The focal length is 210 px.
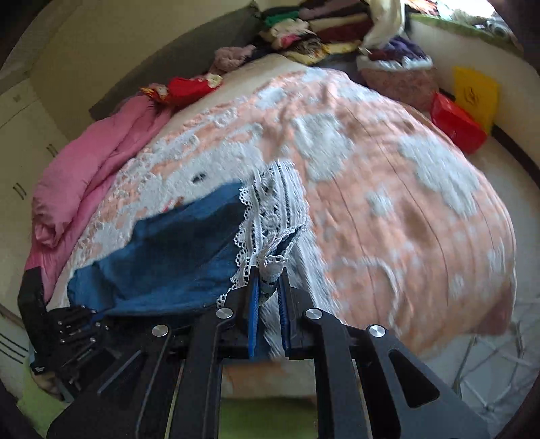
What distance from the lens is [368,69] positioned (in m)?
0.961

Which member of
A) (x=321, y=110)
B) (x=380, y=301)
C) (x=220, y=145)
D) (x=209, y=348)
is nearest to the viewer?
(x=209, y=348)

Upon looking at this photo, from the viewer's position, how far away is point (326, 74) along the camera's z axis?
51.5 cm

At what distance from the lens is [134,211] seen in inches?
15.88

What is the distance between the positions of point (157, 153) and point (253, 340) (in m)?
0.688

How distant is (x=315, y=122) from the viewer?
0.318 metres

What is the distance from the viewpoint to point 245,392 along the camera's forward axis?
0.588 ft

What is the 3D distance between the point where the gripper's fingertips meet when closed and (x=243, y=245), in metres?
0.056

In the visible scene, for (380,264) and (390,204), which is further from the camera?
(390,204)

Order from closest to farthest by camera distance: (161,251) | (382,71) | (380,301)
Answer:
1. (380,301)
2. (161,251)
3. (382,71)

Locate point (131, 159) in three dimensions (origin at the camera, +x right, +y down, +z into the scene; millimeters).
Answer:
(-573, -263, 703)

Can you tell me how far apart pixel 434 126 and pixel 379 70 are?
110.0 centimetres

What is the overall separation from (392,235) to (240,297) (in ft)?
0.524

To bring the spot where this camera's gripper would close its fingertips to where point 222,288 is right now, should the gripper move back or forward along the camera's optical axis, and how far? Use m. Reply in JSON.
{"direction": "forward", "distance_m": 0.046}

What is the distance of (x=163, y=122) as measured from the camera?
35.57 inches

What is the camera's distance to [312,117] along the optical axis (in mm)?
332

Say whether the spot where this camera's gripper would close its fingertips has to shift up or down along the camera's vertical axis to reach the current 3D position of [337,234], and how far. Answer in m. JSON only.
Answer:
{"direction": "up", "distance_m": 0.025}

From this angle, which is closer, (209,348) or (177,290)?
(209,348)

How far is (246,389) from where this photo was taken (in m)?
0.176

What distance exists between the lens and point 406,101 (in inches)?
36.07

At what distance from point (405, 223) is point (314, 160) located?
0.148m

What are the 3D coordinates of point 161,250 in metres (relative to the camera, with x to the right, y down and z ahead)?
(-0.147, 0.039, 0.257)

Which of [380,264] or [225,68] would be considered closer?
[380,264]

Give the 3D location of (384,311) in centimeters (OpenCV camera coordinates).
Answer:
(10.0, 7.7, 14.5)

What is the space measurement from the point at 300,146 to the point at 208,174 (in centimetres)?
17.3

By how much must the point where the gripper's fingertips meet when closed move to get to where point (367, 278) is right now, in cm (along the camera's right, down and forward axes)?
(8.7, 1.3, 3.5)

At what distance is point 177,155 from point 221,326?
0.515 metres
